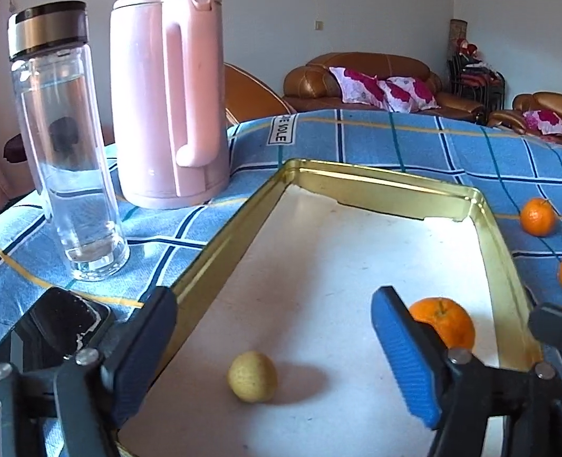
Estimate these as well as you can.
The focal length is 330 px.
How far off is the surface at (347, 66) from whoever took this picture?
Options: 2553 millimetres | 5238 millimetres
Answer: 2553 millimetres
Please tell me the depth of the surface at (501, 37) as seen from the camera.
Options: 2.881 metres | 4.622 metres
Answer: 2.881 metres
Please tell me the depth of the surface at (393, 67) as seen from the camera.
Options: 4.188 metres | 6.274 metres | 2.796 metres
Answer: 2.796 metres
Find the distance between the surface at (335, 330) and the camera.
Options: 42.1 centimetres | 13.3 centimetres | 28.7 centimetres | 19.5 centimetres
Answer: 19.5 centimetres
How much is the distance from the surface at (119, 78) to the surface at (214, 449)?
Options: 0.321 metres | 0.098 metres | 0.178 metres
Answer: 0.321 metres
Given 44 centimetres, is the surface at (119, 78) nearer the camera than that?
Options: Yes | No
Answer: Yes
